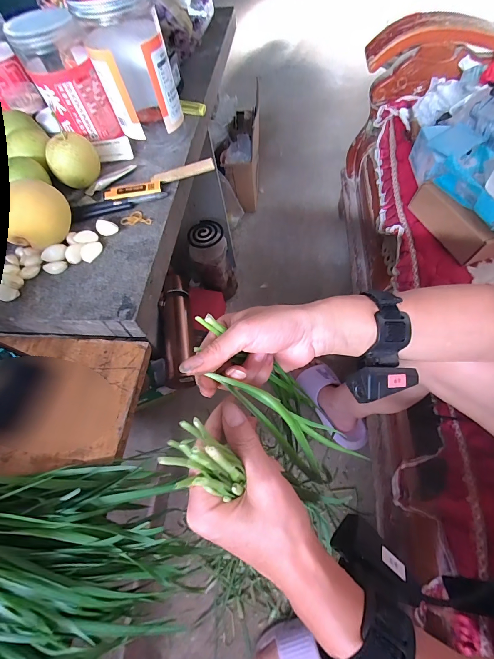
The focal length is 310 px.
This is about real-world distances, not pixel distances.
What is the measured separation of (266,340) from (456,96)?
0.924 meters

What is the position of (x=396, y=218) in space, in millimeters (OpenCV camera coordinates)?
(335, -249, 672)

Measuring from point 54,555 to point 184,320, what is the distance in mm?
626

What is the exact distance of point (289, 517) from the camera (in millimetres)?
210

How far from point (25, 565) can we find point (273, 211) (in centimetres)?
117.9

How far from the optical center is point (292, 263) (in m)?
1.086

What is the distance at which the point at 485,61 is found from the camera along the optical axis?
2.453ft

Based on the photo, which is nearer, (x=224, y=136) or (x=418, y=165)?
(x=418, y=165)

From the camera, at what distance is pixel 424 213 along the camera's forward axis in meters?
0.611

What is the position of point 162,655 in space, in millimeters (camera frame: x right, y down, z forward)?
(-167, 649, 639)

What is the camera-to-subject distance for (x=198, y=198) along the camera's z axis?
86.1 centimetres

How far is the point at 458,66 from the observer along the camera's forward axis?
2.531ft

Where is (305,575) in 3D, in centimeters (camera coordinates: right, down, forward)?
(3.9, 16.3, 20.7)

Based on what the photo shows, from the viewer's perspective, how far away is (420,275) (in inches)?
23.73

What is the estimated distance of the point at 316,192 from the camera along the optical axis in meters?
1.556

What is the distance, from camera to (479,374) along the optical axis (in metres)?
0.359

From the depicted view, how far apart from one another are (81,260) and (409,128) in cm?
90.8

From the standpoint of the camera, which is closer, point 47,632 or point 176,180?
point 47,632

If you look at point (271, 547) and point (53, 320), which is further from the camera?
point (53, 320)

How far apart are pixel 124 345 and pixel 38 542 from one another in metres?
0.180

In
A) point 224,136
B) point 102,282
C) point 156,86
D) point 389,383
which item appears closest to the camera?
point 389,383

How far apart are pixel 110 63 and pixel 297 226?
886 mm

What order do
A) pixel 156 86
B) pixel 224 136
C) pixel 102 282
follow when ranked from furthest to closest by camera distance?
pixel 224 136 → pixel 156 86 → pixel 102 282
